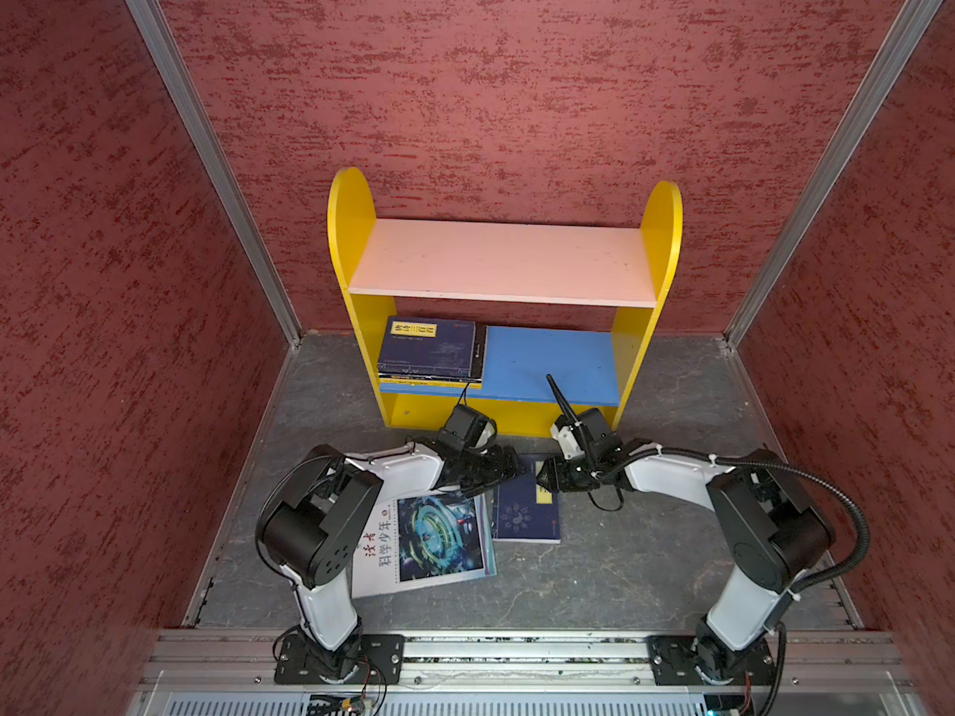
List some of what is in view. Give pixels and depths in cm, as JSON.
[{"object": "navy book set", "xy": [424, 348], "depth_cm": 94.9}]
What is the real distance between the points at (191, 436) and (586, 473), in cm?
73.1
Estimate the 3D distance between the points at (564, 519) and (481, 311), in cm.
57.6
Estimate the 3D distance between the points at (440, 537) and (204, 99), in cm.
92.3
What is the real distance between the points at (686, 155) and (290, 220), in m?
0.851
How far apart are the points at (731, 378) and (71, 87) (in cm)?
136.2
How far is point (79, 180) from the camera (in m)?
0.625
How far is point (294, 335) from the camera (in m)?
1.263
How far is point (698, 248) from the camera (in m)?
1.080
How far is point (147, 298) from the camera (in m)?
0.746
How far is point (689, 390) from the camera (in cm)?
114.3
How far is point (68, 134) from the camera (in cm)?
60.7
